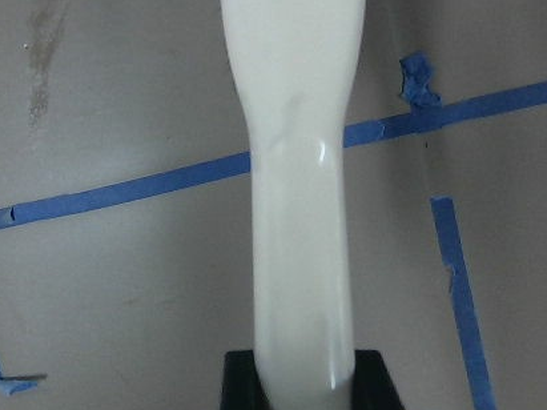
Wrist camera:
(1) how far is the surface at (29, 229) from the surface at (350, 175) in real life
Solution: It's about 6.3 inches.
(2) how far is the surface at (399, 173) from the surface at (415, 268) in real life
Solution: It's about 1.8 inches.
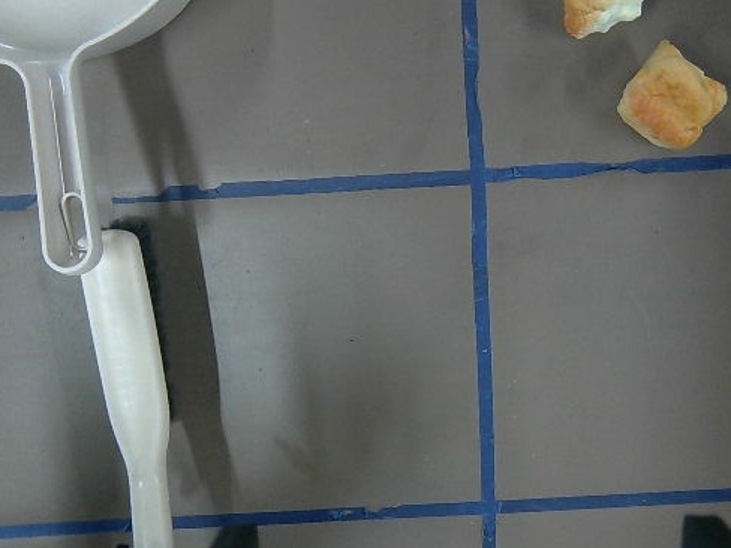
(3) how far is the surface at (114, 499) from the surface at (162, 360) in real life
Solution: It's about 4.4 inches.
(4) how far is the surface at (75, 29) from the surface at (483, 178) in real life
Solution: It's about 11.3 inches.
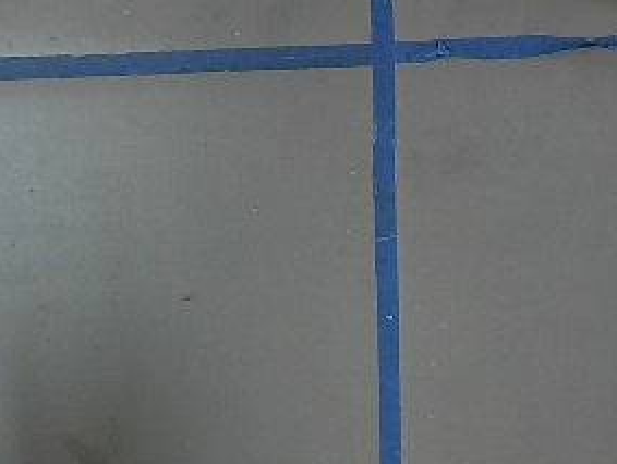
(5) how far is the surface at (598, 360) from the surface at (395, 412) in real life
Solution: It's about 3.4 inches.
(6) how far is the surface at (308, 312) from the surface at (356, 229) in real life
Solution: It's about 1.6 inches.
